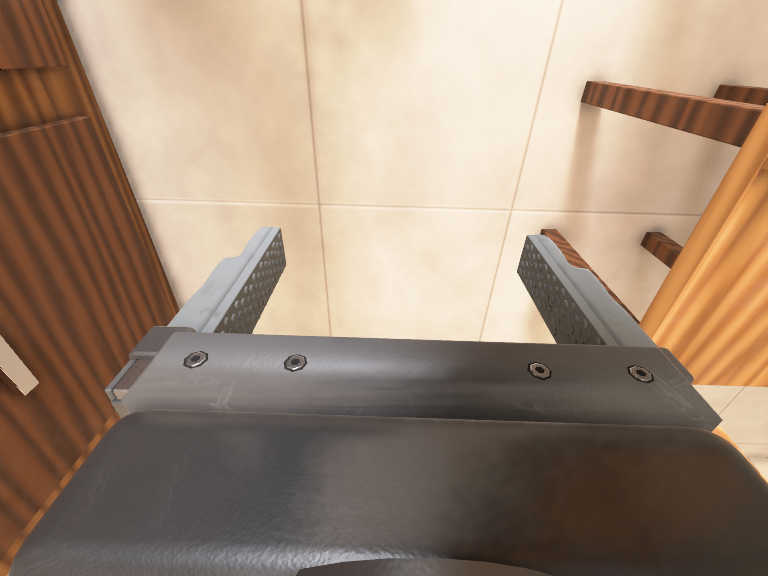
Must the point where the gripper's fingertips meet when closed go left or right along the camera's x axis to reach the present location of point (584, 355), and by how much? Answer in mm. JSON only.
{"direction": "right", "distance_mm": 35}

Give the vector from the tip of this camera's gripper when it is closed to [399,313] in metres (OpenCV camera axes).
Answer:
(0.041, 0.099, 0.940)

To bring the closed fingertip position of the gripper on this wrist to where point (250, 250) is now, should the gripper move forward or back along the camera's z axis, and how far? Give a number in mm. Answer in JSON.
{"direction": "back", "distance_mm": 25}

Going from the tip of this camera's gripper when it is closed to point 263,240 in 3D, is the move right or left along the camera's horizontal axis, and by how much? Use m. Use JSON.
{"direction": "left", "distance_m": 0.059}

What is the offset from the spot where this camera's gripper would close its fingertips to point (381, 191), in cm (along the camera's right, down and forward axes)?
(-1.5, -22.7, 71.6)

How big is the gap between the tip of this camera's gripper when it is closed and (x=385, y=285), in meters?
0.880

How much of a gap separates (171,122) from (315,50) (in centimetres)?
37.4

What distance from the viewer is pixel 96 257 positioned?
756 millimetres

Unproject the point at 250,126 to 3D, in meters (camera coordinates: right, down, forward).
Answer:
(-0.308, -0.372, 0.798)

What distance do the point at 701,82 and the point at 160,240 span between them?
4.440 feet

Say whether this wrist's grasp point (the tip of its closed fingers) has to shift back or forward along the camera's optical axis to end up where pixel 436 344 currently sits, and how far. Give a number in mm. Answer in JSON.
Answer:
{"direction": "back", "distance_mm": 85}

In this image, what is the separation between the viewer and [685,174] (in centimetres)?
83.9

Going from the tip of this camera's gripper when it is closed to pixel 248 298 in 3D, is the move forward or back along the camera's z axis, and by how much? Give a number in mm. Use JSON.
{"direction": "back", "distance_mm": 41}

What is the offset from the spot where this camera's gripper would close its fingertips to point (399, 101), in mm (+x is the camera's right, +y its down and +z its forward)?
(26, -393, 600)

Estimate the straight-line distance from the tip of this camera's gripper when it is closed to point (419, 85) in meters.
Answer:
0.720

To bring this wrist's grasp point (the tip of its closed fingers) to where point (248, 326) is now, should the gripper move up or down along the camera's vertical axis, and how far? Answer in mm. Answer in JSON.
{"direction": "down", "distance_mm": 32}

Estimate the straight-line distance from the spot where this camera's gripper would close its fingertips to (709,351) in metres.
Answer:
0.606

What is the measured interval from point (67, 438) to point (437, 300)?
92.5 cm

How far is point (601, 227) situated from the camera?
922mm

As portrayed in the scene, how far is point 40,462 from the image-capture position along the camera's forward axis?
64.5 centimetres
